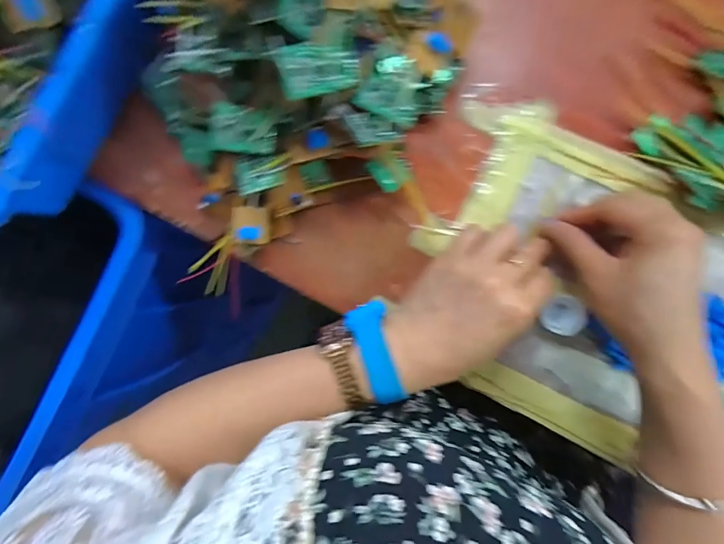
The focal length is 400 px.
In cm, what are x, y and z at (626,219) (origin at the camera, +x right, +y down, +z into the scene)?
(17.1, -3.4, 26.1)

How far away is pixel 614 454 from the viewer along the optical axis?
300 millimetres

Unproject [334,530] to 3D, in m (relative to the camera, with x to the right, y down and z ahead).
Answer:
(-0.012, 0.108, 0.166)

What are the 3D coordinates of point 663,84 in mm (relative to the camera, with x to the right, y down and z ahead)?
(236, -147, 319)

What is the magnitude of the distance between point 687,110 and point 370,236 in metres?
0.26

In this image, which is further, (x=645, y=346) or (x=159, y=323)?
(x=159, y=323)

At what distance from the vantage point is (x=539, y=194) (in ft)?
1.08

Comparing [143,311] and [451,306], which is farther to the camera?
[143,311]

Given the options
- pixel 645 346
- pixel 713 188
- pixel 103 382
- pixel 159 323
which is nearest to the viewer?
pixel 645 346

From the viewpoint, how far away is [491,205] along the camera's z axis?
1.068 ft

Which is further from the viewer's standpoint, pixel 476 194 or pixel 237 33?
pixel 476 194

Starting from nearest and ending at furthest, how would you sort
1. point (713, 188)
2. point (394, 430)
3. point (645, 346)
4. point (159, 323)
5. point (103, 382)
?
point (394, 430) → point (645, 346) → point (713, 188) → point (103, 382) → point (159, 323)

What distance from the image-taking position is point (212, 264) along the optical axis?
1.090 feet

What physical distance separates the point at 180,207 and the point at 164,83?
10.1cm

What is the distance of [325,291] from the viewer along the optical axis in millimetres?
344

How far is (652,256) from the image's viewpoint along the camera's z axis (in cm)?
24.7

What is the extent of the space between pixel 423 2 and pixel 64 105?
0.926ft

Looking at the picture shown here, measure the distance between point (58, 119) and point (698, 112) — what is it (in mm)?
487

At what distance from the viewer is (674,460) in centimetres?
24.8

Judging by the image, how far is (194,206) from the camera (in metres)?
0.35

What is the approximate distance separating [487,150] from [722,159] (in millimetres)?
165

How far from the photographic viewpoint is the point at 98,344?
385 millimetres

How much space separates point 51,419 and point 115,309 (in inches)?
4.77
